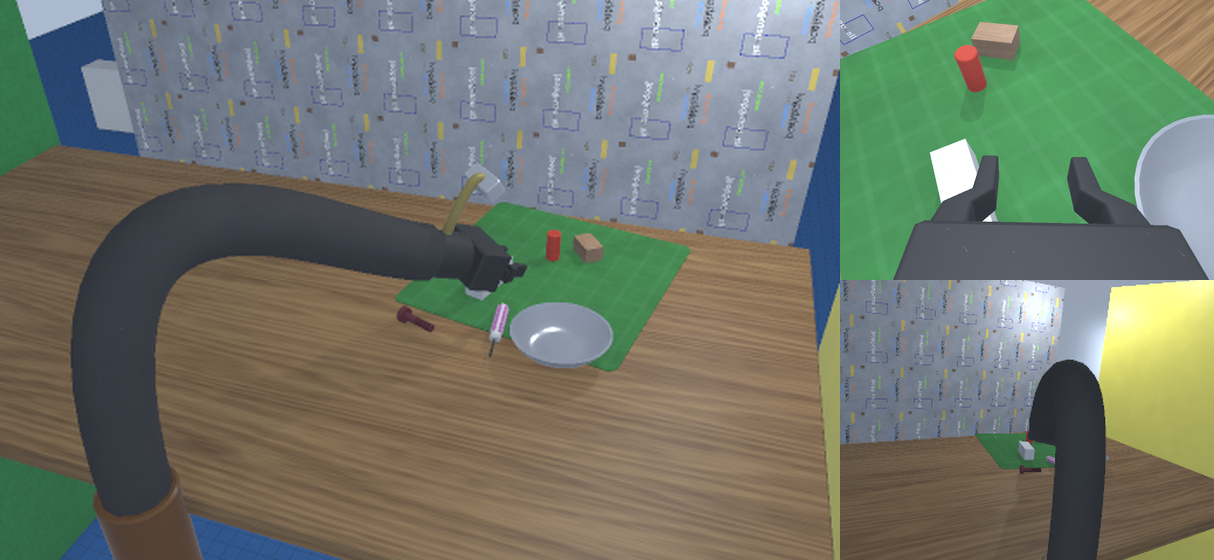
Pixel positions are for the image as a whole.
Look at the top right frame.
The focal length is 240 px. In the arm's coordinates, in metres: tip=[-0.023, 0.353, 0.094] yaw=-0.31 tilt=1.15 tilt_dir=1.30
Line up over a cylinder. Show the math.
Cylinder: at (971, 68)
Going straight down, the gripper lands at: (1035, 196)
Offset right in the image ≈ -0.056 m
Offset up in the image ≈ 0.109 m
Image right, in the arm's axes = (cos(yaw), sin(yaw)) = (cos(-0.31), sin(-0.31)) = (0.952, -0.305)
Image up, in the arm's axes = (-sin(yaw), cos(yaw)) = (0.305, 0.952)
Move = offset right * image right + offset up * image up = -0.056 * (0.952, -0.305) + 0.109 * (0.305, 0.952) = (-0.020, 0.121) m
Goal = tip + move = (-0.023, 0.353) + (-0.020, 0.121) = (-0.043, 0.474) m
Length of the move = sqrt((-0.020)^2 + 0.121^2) = 0.123 m
Already lined up (within 0.02 m)? 0.123 >= 0.02, so no
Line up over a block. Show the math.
Block: at (996, 40)
Going straight down, the gripper lands at: (1035, 196)
Offset right in the image ≈ -0.036 m
Offset up in the image ≈ 0.159 m
Image right, in the arm's axes = (cos(yaw), sin(yaw)) = (cos(-0.31), sin(-0.31)) = (0.952, -0.305)
Image up, in the arm's axes = (-sin(yaw), cos(yaw)) = (0.305, 0.952)
Move = offset right * image right + offset up * image up = -0.036 * (0.952, -0.305) + 0.159 * (0.305, 0.952) = (0.014, 0.162) m
Goal = tip + move = (-0.023, 0.353) + (0.014, 0.162) = (-0.009, 0.515) m
Length of the move = sqrt(0.014^2 + 0.162^2) = 0.163 m
Already lined up (within 0.02 m)? 0.163 >= 0.02, so no
